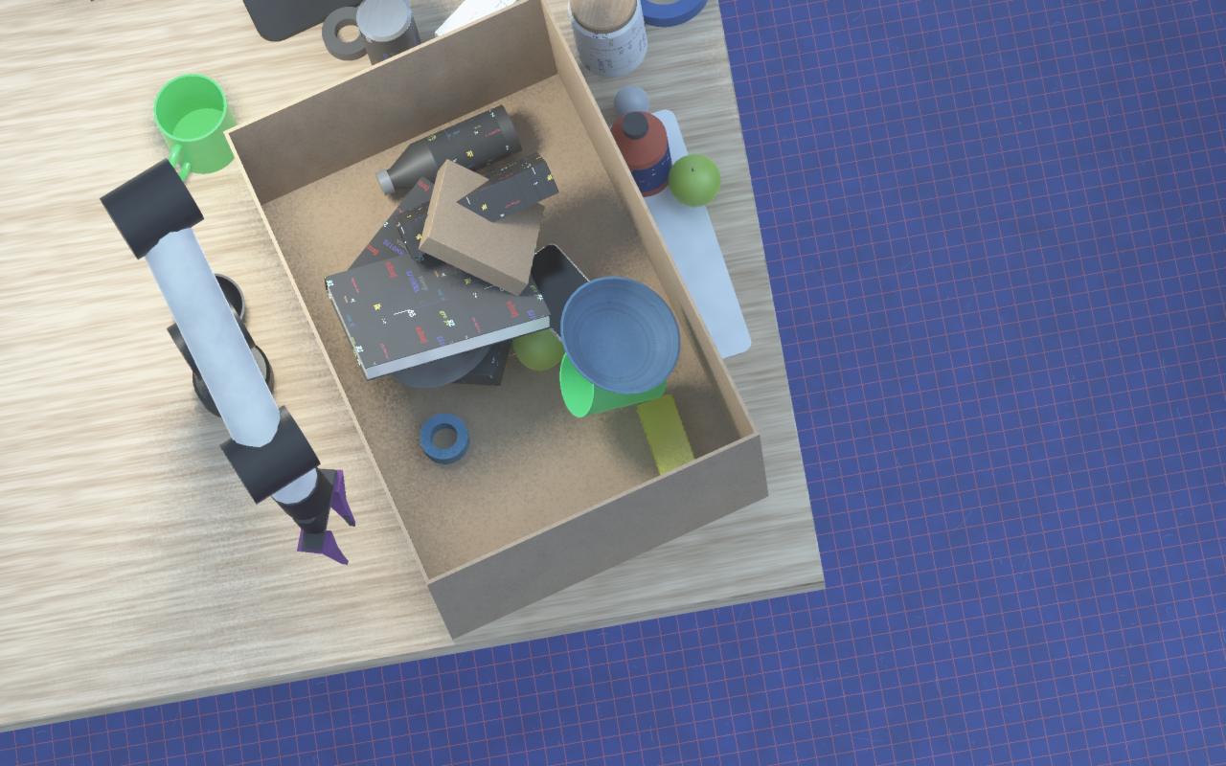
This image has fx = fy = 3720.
Question: From where this photo was taken, how far away is the bowl at x=620, y=335, in centimetres?
Answer: ~423 cm

Question: So how far is the bowl at x=620, y=335 from the box at x=478, y=236, in centimetres?
Answer: ~20 cm

Question: the depth at the box at x=478, y=236, in centimetres?
Answer: ~424 cm

Question: Between the book at x=426, y=312 and the point at x=915, y=510, which is further from where the shot was taken?
Answer: The point at x=915, y=510

Question: checking depth order, the point at x=827, y=626 or the point at x=569, y=572 nearer the camera?
Answer: The point at x=569, y=572

Question: Out of the mug at x=194, y=123 and the point at x=1130, y=14, which one is the farther away?
Answer: The point at x=1130, y=14

